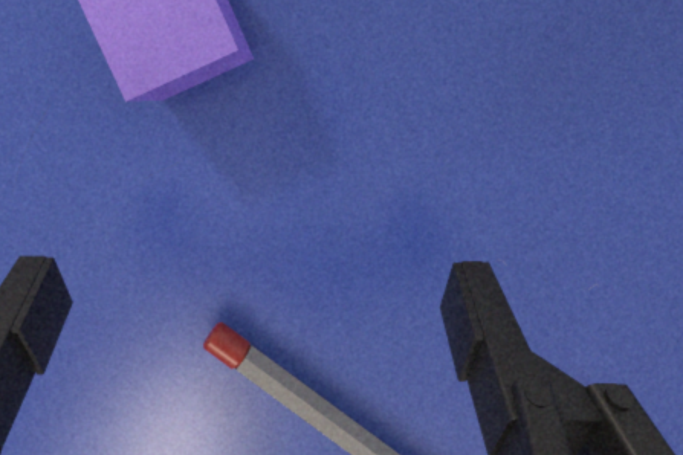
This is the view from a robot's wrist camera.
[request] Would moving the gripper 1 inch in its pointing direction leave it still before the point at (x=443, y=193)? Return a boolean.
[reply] True
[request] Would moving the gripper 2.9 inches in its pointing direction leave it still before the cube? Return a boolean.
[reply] False
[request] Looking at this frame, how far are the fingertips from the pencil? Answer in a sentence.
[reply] The pencil is located 2.8 inches from the end effector's fingertips.
